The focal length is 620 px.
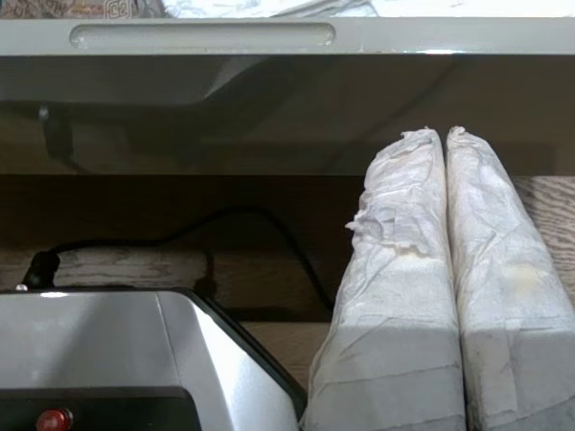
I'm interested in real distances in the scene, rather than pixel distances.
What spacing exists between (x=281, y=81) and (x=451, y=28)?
8.8cm

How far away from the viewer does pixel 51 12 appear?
1.437 ft

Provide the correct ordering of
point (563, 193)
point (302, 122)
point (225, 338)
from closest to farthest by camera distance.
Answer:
point (302, 122) → point (225, 338) → point (563, 193)

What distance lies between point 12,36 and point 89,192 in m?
0.648

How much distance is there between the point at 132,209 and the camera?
0.912 meters

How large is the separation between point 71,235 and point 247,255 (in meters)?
0.252

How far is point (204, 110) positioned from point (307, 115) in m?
0.057

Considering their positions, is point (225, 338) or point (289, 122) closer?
point (289, 122)

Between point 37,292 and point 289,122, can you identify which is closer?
point 289,122

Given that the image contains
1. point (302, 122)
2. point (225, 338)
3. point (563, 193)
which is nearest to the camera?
point (302, 122)

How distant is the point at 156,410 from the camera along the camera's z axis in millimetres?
606

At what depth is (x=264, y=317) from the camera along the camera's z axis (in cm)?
84.9

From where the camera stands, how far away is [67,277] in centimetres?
91.7

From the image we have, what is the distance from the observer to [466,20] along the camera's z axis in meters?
0.262

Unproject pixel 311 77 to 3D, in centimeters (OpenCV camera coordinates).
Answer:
(1.3, -6.6, 29.6)

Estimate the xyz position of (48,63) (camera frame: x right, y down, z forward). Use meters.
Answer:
(-0.109, -0.071, 0.305)

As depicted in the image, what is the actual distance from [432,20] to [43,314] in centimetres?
50.9

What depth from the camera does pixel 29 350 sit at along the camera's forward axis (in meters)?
0.637

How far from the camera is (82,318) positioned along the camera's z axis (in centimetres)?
63.0

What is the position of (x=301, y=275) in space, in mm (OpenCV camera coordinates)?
(24, 81, 849)

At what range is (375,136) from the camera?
14.73 inches

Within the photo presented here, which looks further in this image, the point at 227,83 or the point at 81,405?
the point at 81,405

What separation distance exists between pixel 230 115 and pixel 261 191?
53.3cm
